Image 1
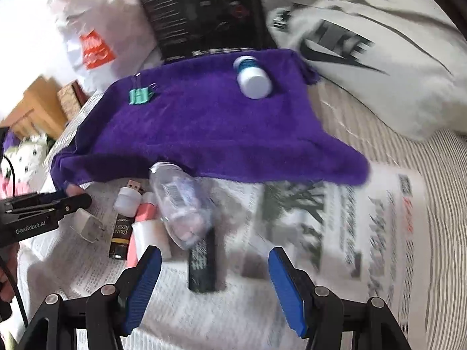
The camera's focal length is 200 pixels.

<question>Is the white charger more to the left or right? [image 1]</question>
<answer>left</answer>
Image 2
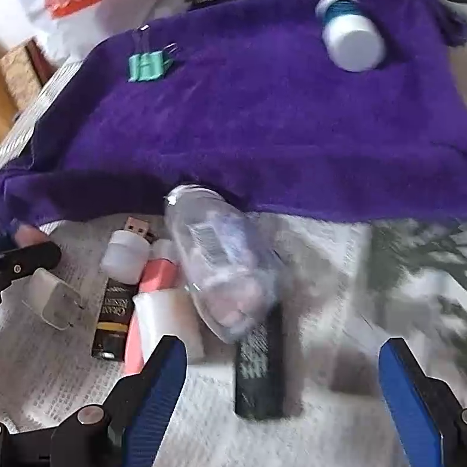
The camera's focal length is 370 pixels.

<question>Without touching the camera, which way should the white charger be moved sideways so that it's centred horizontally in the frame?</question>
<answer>right</answer>
